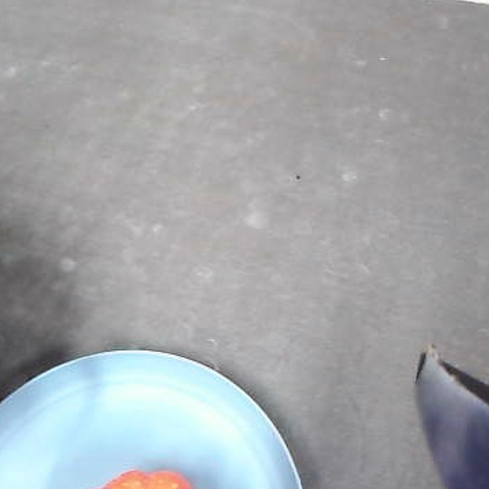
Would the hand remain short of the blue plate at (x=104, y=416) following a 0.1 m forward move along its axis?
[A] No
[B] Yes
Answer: [B] Yes
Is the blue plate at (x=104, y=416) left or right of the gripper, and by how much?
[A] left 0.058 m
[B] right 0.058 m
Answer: [A] left 0.058 m
